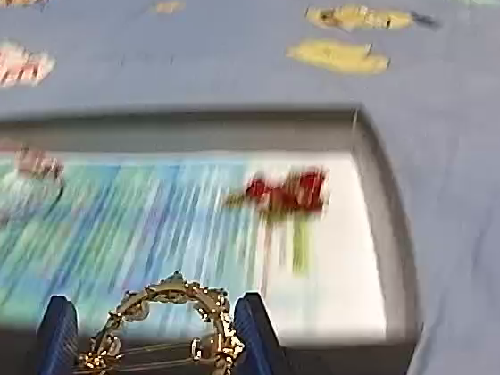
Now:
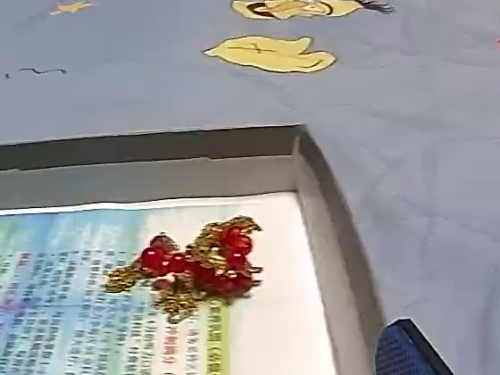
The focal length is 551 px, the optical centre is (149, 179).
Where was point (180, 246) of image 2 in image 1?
[274, 182]
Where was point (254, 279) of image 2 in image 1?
[323, 206]
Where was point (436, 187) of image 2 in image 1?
[454, 160]
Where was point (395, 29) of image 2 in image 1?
[441, 41]
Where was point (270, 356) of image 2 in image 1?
[333, 250]
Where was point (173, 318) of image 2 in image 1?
[270, 226]
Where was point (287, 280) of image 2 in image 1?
[346, 207]
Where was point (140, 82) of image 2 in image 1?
[234, 72]
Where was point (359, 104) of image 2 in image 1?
[404, 99]
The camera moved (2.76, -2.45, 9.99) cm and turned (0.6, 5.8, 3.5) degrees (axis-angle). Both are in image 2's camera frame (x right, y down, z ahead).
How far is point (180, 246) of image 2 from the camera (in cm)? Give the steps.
In image 1: (274, 182)
Lens distortion: small
With the camera's turn undone = (274, 182) rotated by (-0.6, -5.8, -3.5) degrees = (217, 182)
Shift in y = 182 − 246 = -64 px
Pixels from centre = 182 − 179 = 3 px
Depth = (focal length × move down − pixels from centre × move ahead) ÷ shift = (551 × (-2.45) − 3 × 9.99) ÷ (-64) = (-1349.95 − 29.97) ÷ (-64) = -1379.92 ÷ (-64) = 21.6 cm
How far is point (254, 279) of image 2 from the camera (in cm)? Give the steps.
In image 1: (323, 206)
Lens distortion: too large to triangulate
Depth by eye ≈ 20.3 cm
